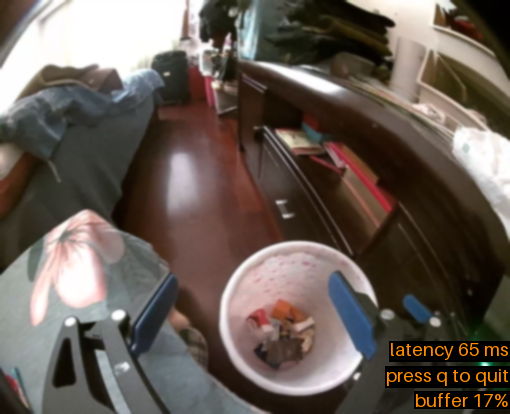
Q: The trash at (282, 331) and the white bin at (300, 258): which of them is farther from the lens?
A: The trash
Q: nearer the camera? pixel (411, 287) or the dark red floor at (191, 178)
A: Pixel (411, 287)
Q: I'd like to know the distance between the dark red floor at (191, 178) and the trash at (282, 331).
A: 955 millimeters
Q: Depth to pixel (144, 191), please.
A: 1006 millimeters
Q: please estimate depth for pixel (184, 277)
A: 712 millimeters
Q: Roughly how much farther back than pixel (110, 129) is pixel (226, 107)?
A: 1009 millimeters
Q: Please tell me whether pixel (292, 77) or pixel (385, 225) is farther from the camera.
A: Pixel (292, 77)
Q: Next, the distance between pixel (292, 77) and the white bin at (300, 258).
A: 437 millimeters
